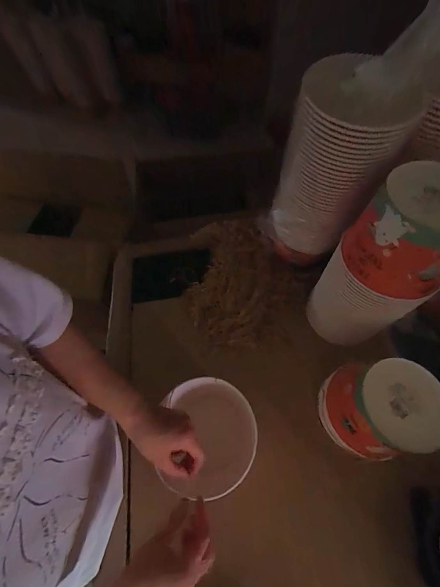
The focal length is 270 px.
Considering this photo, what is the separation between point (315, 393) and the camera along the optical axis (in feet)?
1.972

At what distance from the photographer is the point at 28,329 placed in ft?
1.170

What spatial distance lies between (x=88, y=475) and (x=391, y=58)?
0.642m

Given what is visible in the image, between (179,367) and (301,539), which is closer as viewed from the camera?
(301,539)

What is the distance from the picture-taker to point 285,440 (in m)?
0.578

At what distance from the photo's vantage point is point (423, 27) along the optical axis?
27.9 centimetres

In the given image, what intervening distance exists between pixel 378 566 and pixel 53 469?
0.515 metres

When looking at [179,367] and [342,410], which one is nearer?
[342,410]

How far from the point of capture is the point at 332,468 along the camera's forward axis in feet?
1.761

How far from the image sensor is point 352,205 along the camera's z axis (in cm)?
43.2

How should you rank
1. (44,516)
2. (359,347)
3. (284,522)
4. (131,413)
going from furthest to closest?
(359,347), (284,522), (131,413), (44,516)

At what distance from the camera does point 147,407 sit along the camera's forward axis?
0.397m

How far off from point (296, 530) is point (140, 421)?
0.358 metres

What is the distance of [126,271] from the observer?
0.752 metres

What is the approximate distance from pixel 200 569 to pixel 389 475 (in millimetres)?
373

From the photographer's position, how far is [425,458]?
1.620 feet

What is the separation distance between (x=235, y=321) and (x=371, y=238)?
326mm

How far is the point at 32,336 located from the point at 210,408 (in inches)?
13.04

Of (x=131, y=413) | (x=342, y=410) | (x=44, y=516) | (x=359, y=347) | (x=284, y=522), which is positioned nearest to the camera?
(x=44, y=516)

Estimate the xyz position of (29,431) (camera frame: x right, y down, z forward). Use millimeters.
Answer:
(-179, 129, 274)

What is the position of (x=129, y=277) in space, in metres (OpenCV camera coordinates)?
(-0.244, -0.047, 0.754)

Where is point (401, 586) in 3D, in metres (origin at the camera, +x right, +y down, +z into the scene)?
(0.278, 0.445, 0.431)

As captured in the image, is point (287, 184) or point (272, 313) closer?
point (287, 184)
